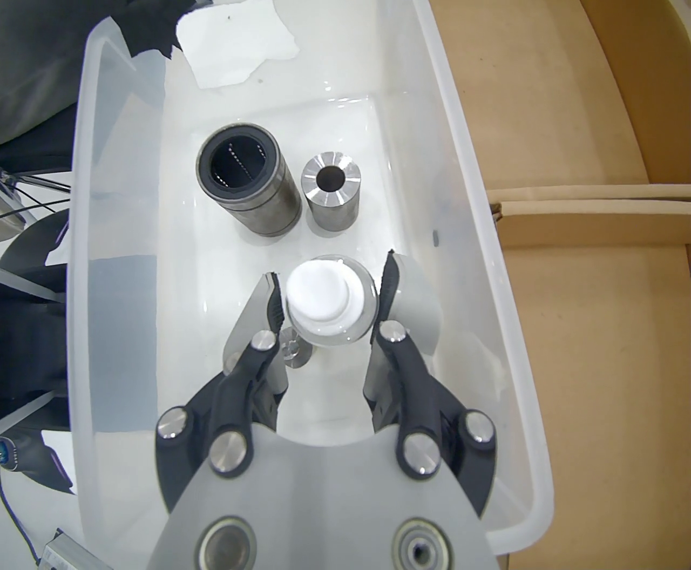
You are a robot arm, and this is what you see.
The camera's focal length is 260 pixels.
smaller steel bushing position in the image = <329, 192>
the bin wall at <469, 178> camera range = 10.9 cm.
